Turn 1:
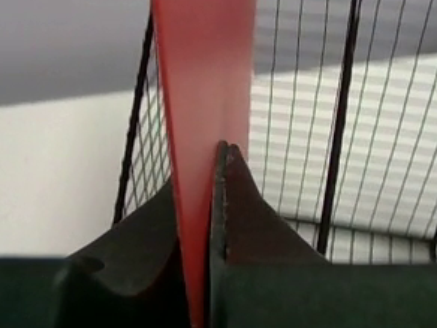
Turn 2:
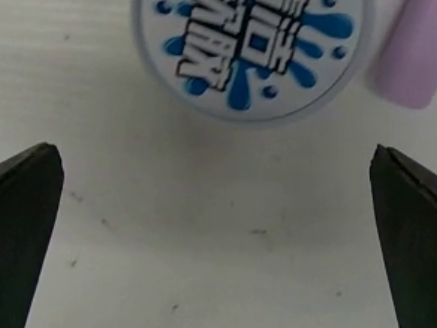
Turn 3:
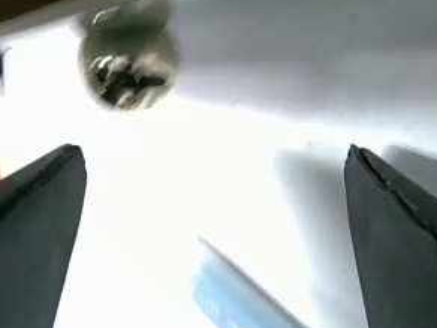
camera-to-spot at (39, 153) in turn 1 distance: 522 millimeters
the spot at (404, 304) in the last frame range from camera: 102 millimeters
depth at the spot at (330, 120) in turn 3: 165 millimeters
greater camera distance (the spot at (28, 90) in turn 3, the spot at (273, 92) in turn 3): the spot at (28, 90) in turn 3
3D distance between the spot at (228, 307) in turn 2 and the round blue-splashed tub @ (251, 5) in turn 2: 174 millimeters
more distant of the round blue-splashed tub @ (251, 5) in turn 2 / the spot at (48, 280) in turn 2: the spot at (48, 280) in turn 2
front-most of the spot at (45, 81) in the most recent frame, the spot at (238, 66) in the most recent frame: the spot at (238, 66) in the most recent frame
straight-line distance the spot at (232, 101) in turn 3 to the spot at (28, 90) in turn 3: 224 millimeters
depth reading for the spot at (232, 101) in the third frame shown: 201 millimeters
